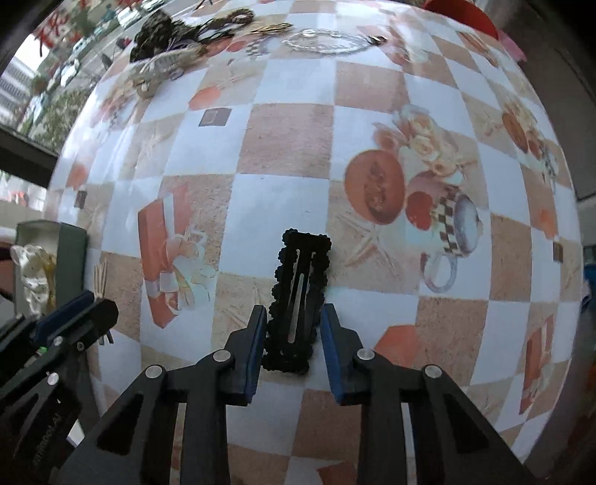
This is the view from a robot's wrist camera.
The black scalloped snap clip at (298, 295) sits 125 mm from the camera.
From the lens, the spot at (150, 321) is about 143 mm away.
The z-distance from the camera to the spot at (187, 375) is 69 mm.
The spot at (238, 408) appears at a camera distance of 130 mm.
